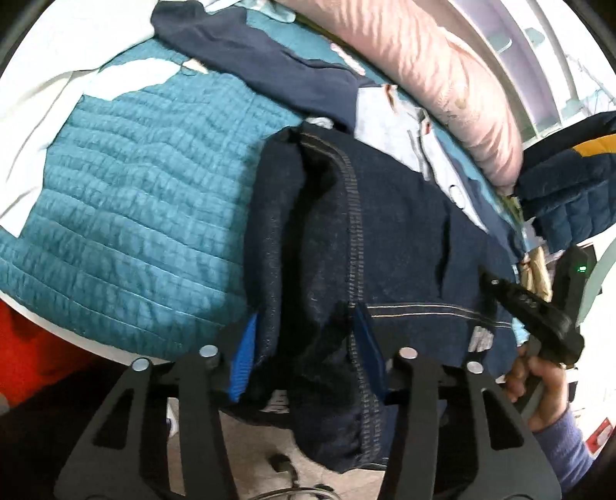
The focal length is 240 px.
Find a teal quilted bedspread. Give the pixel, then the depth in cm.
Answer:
(134,192), 10.3 cm

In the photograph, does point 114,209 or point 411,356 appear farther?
point 114,209

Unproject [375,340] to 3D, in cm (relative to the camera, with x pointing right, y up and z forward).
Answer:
(2.5, -3.5, 8.0)

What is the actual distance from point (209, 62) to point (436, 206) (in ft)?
0.874

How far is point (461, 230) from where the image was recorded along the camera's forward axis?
203 millimetres

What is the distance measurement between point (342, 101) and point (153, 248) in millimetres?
252

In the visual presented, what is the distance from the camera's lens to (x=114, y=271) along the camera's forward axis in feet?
0.292

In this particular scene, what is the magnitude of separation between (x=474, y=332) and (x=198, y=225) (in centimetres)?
27.2

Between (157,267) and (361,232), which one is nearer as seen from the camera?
(157,267)

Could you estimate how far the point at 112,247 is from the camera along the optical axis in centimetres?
9.0

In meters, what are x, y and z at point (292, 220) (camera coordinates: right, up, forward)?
(-0.009, 0.016, 0.138)

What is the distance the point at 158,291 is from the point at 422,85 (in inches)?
24.61

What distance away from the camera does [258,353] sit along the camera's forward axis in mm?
99

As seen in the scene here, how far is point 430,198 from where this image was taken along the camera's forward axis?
0.612ft

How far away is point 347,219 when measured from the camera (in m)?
0.133

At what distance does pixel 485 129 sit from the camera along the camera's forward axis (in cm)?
45.8

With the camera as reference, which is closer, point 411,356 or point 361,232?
point 411,356

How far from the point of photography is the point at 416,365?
64mm
